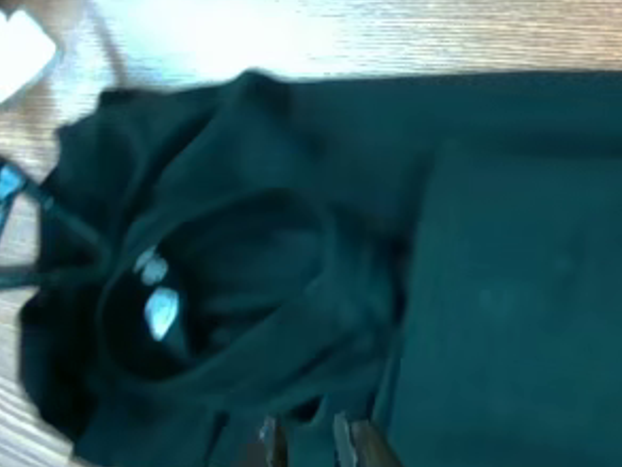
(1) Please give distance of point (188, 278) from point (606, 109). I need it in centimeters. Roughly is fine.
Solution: 19 cm
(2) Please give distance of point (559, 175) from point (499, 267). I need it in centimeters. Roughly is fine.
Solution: 4 cm
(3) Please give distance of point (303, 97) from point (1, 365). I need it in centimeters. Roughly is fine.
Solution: 23 cm
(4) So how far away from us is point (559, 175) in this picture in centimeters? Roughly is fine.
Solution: 26 cm
